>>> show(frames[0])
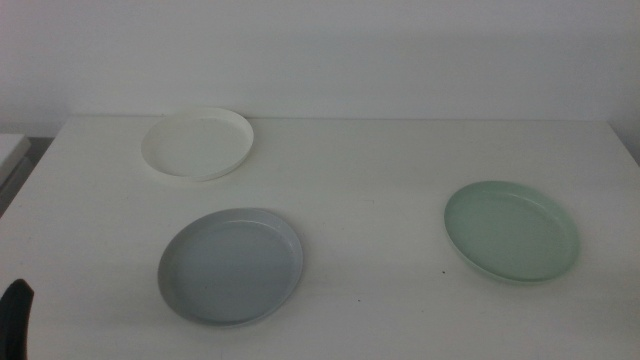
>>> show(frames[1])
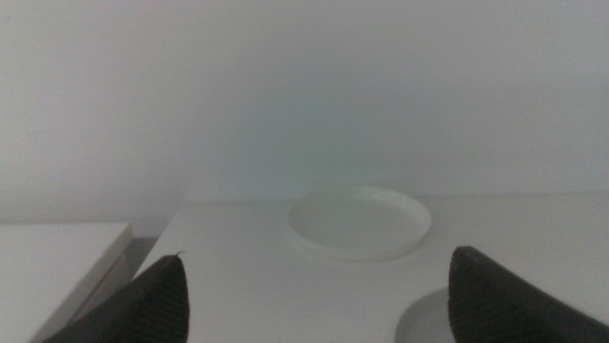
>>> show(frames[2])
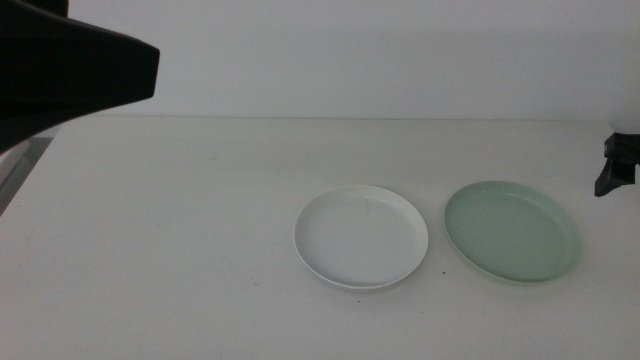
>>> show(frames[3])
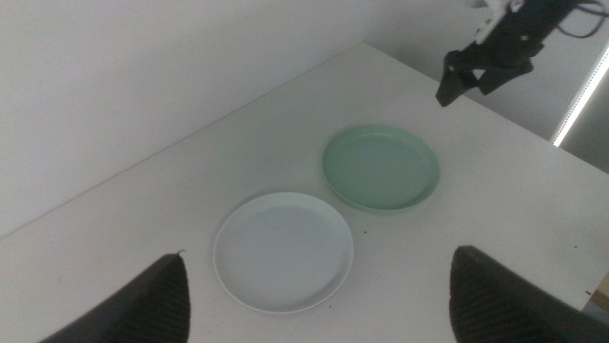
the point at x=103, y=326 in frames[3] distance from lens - 82 mm
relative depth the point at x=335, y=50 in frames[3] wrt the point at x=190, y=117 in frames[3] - 179 mm
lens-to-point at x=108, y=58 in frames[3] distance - 589 mm
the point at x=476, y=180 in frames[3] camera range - 693 mm
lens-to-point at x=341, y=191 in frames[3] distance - 680 mm
